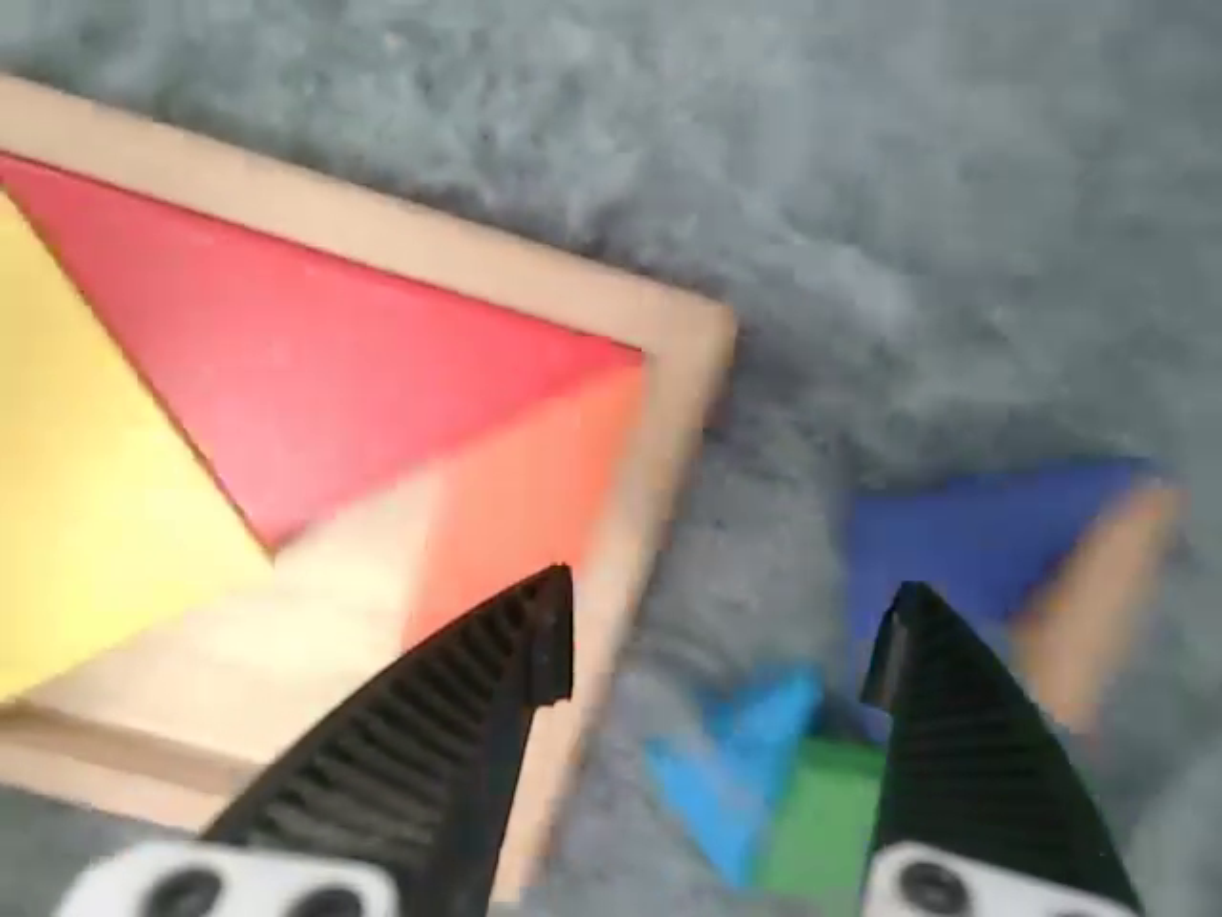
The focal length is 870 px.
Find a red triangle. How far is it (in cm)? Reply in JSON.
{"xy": [316, 373], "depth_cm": 13.4}
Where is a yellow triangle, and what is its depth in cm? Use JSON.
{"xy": [121, 535], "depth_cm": 14.2}
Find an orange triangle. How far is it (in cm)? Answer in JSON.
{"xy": [524, 491], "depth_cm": 13.9}
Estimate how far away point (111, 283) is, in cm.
13.1
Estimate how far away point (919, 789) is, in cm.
8.5
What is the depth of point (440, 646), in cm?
10.4
